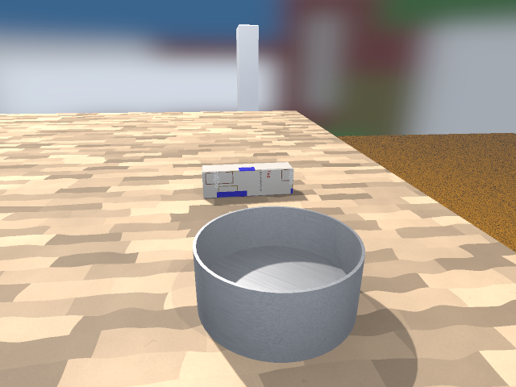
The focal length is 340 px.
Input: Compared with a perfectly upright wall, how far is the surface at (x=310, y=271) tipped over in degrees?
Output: 90 deg
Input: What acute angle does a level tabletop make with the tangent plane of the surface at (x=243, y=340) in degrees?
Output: 90 deg
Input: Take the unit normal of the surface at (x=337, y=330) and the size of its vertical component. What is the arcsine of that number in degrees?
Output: 0 deg
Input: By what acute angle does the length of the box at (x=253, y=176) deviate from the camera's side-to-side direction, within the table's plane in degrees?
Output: 9 deg
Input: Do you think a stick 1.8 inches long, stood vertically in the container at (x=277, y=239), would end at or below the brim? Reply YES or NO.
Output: NO
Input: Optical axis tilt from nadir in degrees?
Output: 69 deg
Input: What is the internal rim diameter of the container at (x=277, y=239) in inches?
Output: 3.1 inches
